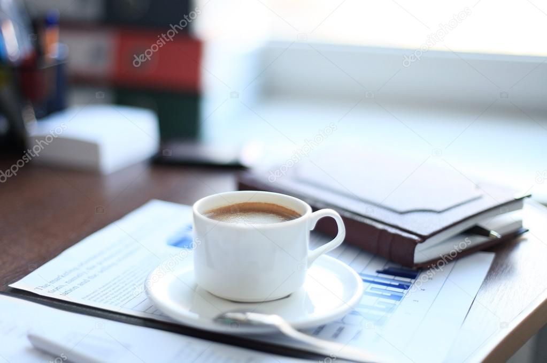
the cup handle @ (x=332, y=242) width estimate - 1.0 in
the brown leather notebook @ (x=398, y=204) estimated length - 8.8 in
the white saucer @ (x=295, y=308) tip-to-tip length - 5.3 in
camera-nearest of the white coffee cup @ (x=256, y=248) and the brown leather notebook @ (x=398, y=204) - The white coffee cup
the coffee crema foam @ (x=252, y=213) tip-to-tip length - 2.6 in
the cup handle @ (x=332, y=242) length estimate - 1.6 in
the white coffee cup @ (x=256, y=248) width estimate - 2.8 in
